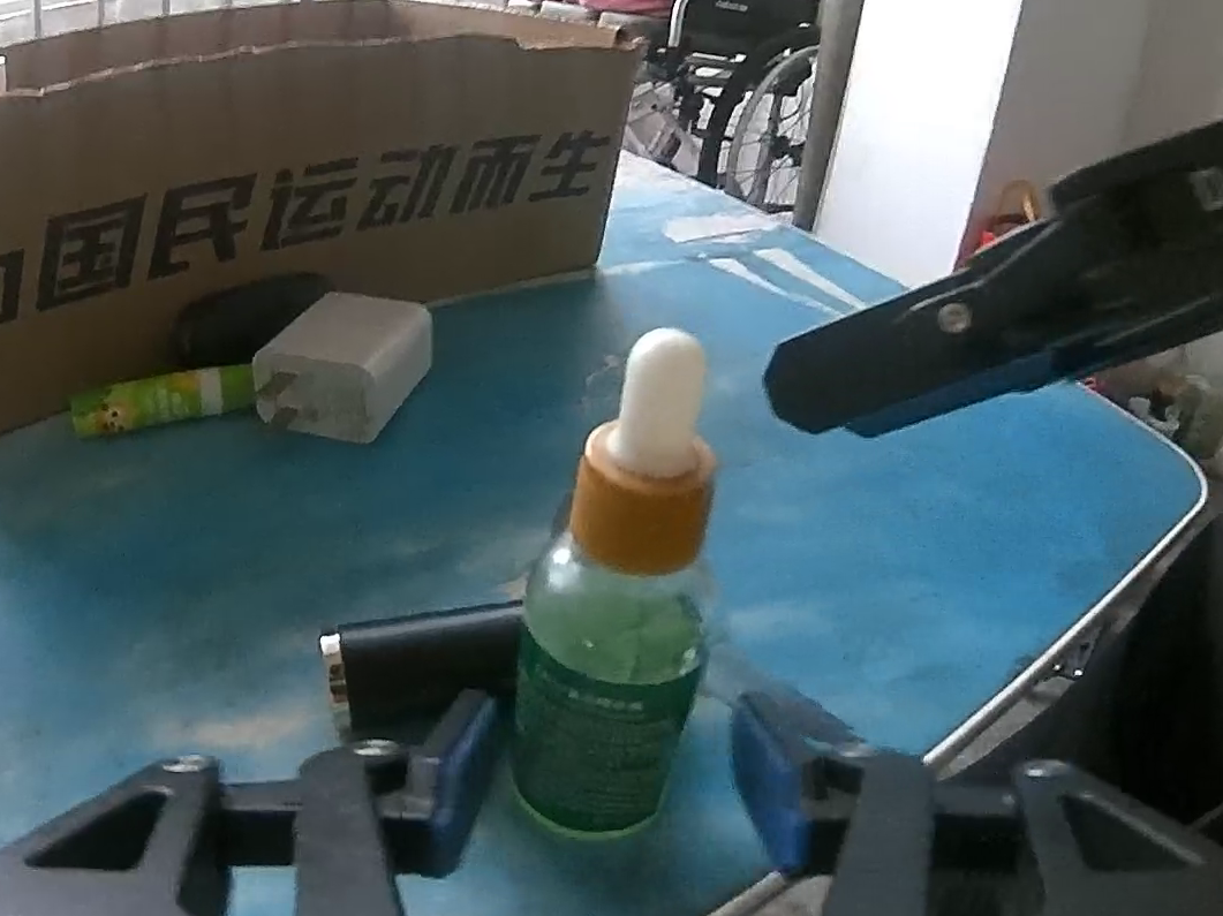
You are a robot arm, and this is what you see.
The true width of the dropper bottle is 0.029 metres.
The dropper bottle has a depth from the camera of 0.131 metres.
